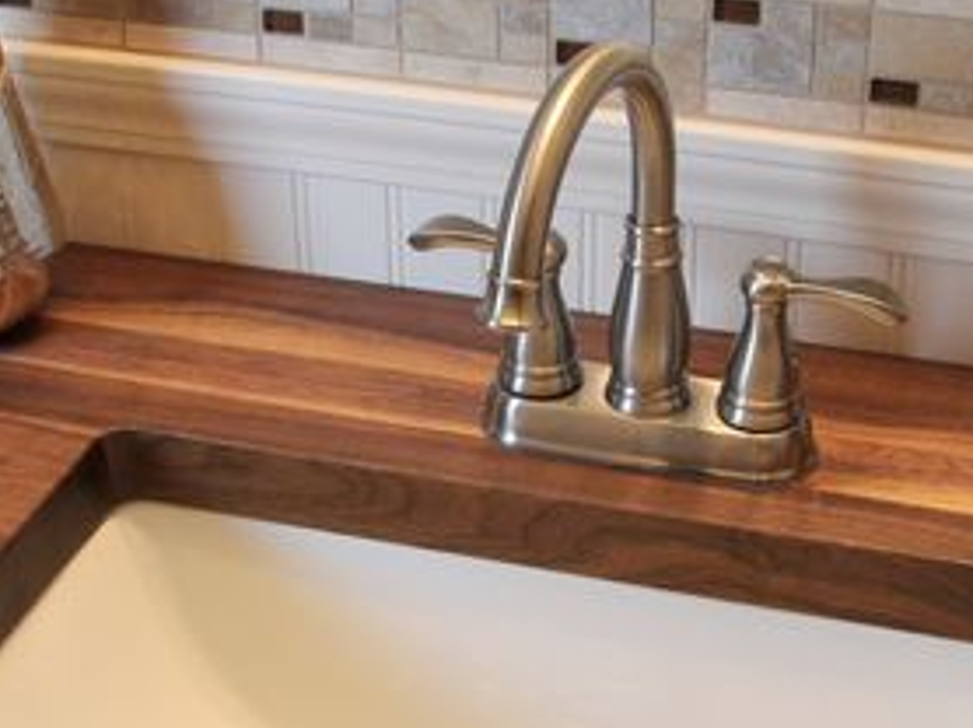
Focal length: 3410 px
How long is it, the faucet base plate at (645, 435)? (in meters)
It's about 0.15 m long.
